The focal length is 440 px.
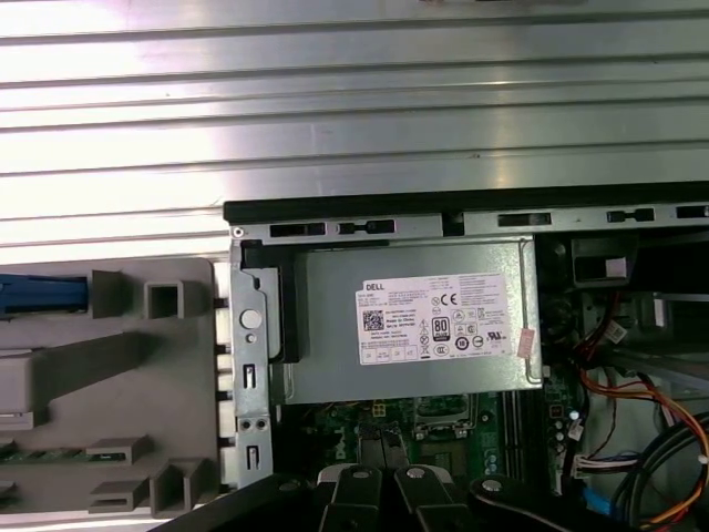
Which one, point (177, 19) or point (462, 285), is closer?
point (462, 285)

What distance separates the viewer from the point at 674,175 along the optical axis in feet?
1.269

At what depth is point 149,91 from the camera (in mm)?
381

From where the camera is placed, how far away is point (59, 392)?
0.844ft

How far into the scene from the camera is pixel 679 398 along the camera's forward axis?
1.171 feet

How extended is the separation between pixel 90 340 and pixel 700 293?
0.393m

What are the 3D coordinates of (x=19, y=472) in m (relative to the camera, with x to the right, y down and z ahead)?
(-0.279, 0.168, 0.361)

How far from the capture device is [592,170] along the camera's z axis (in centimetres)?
38.7

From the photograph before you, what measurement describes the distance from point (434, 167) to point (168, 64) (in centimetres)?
25.1

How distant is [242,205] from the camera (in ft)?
0.684

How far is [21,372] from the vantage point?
0.230m

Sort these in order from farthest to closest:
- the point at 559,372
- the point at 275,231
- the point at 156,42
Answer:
the point at 156,42 > the point at 559,372 > the point at 275,231

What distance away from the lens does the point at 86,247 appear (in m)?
0.376

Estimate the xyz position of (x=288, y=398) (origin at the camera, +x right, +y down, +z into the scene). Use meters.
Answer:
(-0.033, 0.064, 0.219)

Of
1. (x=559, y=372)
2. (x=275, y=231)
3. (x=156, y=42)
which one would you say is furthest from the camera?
(x=156, y=42)

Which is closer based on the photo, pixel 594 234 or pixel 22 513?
pixel 594 234

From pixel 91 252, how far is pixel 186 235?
0.084 metres

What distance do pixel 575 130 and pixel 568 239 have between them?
0.701ft

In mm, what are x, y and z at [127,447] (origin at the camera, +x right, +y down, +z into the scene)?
(-179, 139, 342)

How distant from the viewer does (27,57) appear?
0.380 m

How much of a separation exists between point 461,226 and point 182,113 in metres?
0.287

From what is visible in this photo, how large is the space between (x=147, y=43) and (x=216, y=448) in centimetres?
35.6

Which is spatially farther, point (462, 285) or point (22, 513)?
point (22, 513)
